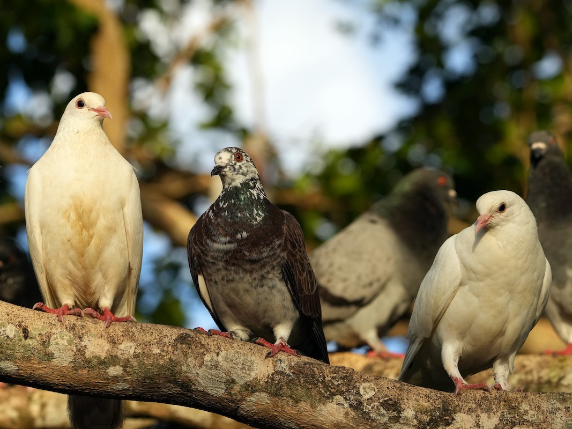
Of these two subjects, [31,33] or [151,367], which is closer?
[151,367]

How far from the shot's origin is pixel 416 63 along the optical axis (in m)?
13.9

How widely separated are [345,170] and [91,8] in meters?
4.48

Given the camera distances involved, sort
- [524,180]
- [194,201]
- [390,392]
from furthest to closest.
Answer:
[194,201]
[524,180]
[390,392]

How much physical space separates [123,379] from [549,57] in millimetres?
10361

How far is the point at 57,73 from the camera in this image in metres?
13.6

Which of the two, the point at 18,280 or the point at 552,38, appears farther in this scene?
the point at 552,38

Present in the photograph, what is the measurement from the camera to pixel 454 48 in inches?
549

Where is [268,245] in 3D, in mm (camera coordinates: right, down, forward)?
(-135, 235, 6210)

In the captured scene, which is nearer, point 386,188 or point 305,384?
point 305,384

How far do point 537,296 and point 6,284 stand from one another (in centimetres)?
552

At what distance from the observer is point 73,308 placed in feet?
20.5

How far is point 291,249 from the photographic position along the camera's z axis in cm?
629

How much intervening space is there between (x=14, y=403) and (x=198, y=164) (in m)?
6.22

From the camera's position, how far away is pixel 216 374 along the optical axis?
489 cm

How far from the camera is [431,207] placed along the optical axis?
971 cm

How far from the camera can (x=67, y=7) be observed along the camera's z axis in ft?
37.8

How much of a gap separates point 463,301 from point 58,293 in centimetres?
309

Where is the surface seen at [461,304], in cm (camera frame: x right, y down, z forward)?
(125, 64, 583)

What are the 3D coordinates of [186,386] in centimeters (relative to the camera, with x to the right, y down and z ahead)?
(-60, 104, 491)

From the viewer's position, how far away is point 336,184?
12270 millimetres

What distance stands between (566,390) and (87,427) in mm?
4153

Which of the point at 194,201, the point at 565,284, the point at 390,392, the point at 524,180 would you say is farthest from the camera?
the point at 194,201
